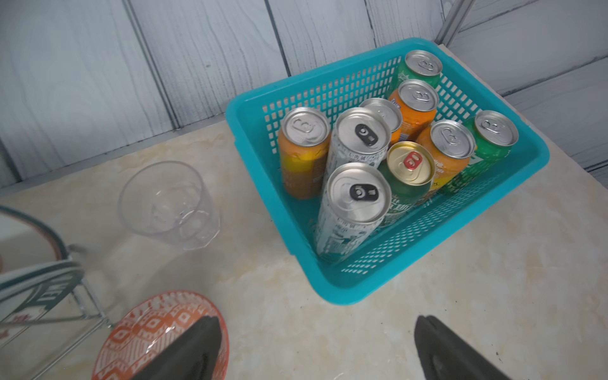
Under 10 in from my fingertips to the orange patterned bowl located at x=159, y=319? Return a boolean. true
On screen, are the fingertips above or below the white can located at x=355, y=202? below
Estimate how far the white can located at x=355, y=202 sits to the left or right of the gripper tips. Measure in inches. right 1.4 in
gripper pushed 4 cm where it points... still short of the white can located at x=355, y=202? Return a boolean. true
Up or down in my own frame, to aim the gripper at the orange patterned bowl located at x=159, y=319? down
